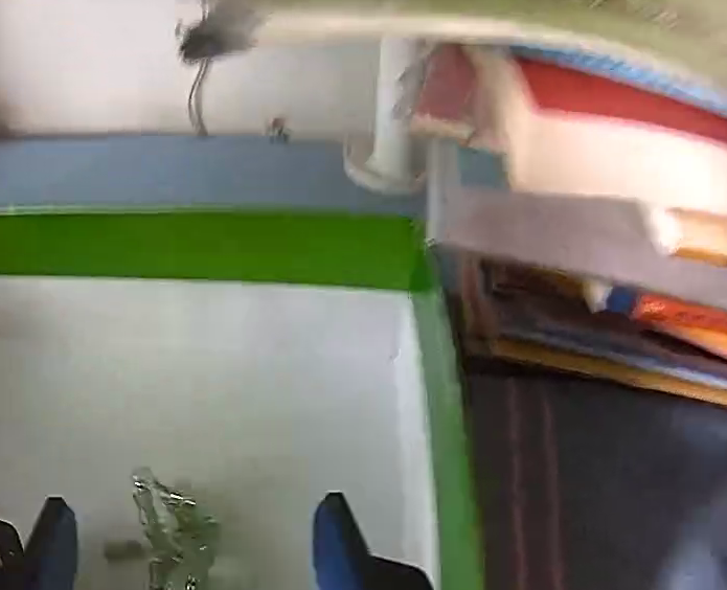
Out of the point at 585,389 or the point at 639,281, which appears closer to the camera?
the point at 639,281

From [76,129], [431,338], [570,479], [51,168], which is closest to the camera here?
[431,338]

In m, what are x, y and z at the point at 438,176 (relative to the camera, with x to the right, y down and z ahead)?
(0.029, -0.043, 0.233)

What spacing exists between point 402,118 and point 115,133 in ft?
0.75

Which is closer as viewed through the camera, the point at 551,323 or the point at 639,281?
the point at 639,281

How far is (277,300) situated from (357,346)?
3.9 centimetres

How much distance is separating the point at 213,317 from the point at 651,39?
0.19 metres

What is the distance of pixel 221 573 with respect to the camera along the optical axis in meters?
0.20

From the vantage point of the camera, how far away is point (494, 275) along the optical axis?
283mm

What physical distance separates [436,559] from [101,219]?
16.5 cm

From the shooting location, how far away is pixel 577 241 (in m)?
0.22

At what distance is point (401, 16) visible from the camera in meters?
0.15

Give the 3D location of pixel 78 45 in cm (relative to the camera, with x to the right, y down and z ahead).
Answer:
(-19.4, -18.6, 40.7)

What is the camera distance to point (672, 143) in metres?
0.18

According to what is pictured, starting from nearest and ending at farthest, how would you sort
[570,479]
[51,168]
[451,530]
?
[451,530], [570,479], [51,168]

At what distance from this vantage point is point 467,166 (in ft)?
0.78

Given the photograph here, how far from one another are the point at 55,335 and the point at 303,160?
22.2 cm

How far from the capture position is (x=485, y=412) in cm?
25.4

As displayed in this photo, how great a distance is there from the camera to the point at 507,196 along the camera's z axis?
229 millimetres

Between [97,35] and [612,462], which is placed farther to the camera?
[97,35]

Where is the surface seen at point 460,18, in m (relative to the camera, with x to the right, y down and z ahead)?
(0.027, -0.068, 0.149)

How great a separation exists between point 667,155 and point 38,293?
242mm

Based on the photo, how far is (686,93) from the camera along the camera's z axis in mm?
177
